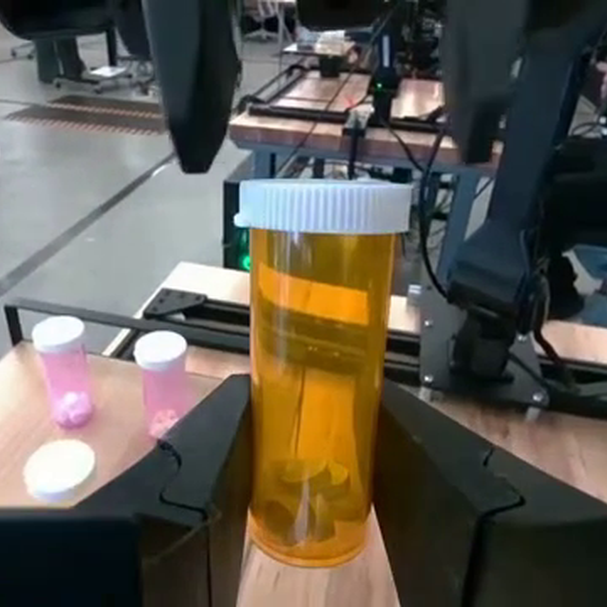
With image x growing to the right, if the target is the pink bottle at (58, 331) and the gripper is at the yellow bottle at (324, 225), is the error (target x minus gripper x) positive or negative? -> Negative.
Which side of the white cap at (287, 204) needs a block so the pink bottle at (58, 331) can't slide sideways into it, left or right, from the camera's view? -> Left.
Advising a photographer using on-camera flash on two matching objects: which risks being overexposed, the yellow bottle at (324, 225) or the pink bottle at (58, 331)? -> The yellow bottle.
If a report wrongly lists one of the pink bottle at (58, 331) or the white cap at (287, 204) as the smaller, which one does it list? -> The pink bottle.
